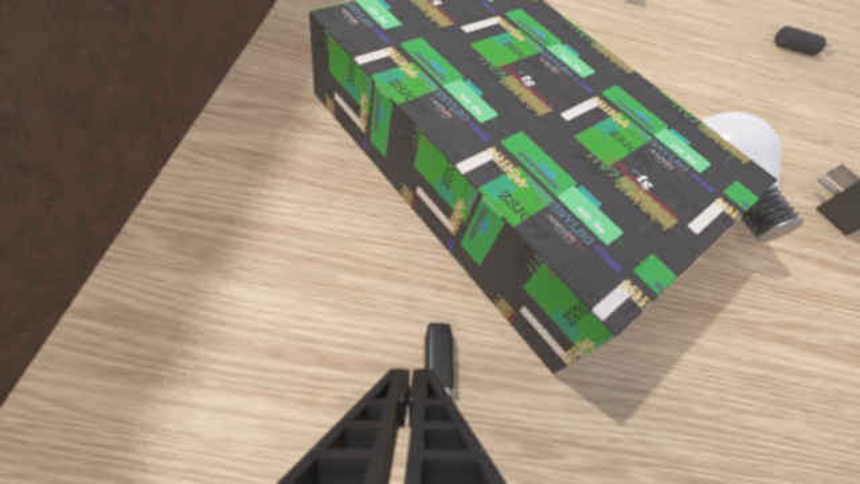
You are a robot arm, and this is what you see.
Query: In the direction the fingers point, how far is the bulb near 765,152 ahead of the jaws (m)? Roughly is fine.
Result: Approx. 0.12 m.
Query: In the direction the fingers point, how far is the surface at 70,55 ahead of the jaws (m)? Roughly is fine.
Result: Approx. 0.22 m.
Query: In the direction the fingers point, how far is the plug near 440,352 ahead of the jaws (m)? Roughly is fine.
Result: Approx. 0.05 m.
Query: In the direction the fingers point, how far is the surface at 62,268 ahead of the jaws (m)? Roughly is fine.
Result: Approx. 0.24 m.
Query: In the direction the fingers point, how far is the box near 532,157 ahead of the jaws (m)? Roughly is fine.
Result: Approx. 0.07 m.
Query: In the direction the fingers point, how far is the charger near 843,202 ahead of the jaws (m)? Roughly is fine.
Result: Approx. 0.17 m.
